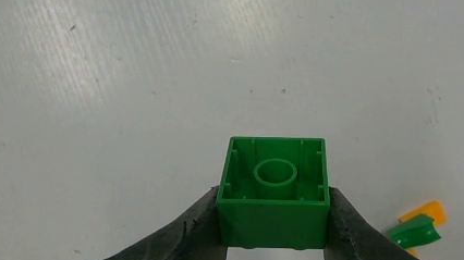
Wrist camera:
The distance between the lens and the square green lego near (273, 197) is 12.8 cm.
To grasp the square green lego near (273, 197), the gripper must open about 3.3 cm.
